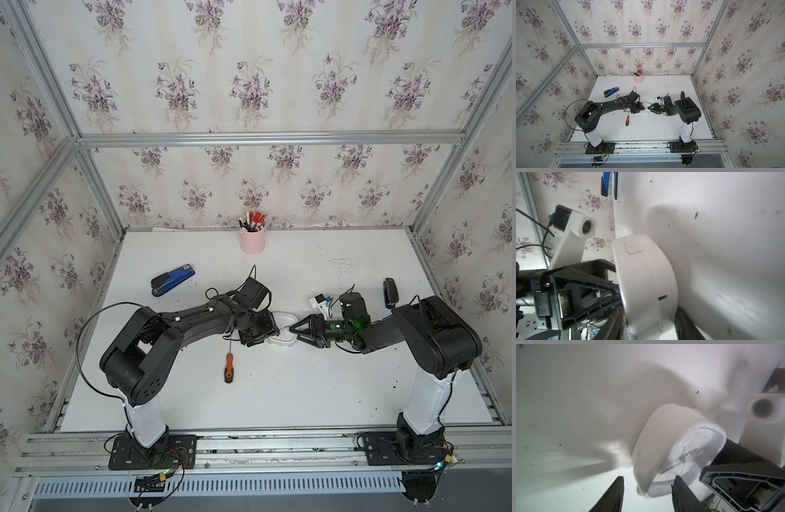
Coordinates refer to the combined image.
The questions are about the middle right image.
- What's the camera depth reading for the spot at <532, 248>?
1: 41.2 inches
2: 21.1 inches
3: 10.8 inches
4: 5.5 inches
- 2
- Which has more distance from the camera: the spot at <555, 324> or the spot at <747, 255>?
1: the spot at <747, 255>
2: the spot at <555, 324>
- 2
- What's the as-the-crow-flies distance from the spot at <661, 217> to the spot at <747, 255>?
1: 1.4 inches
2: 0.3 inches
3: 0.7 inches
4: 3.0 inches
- 4
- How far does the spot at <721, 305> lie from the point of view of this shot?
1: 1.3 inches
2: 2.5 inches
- 2
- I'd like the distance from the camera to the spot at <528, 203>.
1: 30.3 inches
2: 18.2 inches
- 2
